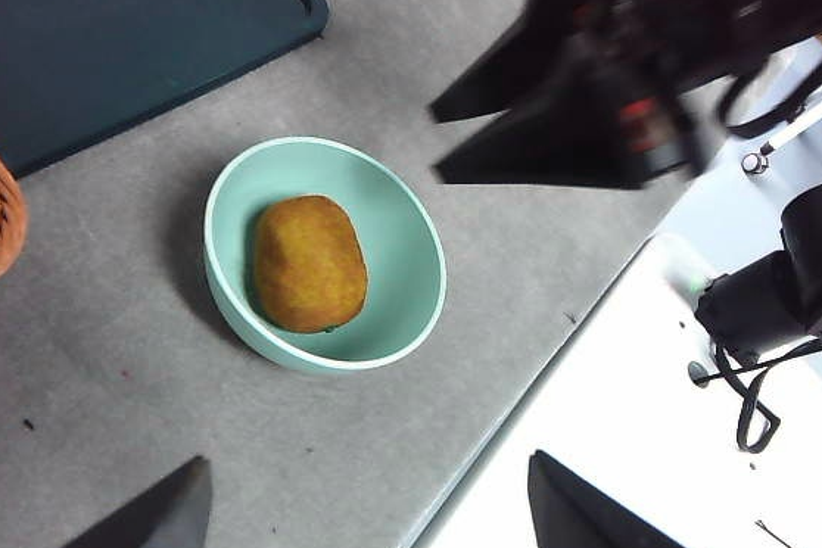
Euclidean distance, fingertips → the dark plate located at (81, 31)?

0.332 m.

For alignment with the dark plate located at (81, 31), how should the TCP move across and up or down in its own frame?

0.155 m left and 0.085 m up.

